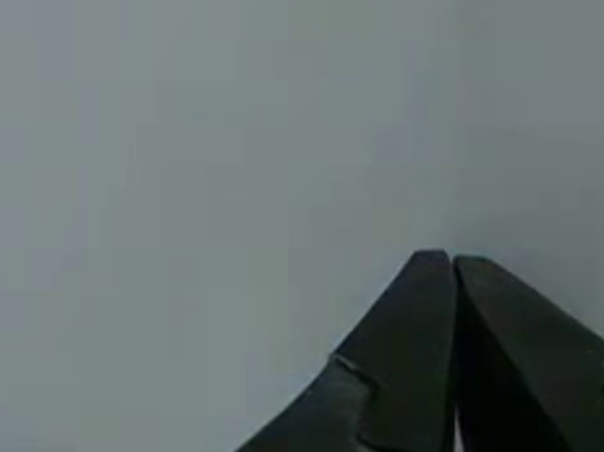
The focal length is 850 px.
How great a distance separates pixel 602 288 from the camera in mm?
104

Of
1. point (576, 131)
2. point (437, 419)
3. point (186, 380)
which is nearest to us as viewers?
point (437, 419)

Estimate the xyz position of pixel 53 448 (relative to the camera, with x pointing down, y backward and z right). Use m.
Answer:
(0.034, -0.137, -0.038)

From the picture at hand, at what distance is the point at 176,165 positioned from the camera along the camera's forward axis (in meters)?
0.131

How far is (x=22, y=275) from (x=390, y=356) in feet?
0.277

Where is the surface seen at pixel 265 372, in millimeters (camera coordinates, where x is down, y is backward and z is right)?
(20, -123, -5)

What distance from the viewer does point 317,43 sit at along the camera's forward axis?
0.402 feet

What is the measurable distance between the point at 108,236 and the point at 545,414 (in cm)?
8.5

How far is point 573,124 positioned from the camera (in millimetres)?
107

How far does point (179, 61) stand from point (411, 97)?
38 mm

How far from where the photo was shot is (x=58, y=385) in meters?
0.138

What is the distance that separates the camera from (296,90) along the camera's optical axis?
124mm

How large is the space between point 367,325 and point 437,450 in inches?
0.93

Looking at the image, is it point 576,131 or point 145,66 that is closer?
point 576,131

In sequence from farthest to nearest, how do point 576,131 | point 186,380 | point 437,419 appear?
1. point 186,380
2. point 576,131
3. point 437,419

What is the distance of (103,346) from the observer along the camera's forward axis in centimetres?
13.5

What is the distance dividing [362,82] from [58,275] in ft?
0.190

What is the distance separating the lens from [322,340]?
4.73 inches

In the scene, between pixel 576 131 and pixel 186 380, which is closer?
pixel 576 131

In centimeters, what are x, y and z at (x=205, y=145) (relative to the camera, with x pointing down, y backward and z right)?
(-1.2, -12.9, -1.4)

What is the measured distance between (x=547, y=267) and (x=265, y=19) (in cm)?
5.5

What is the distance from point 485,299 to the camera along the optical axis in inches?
3.54
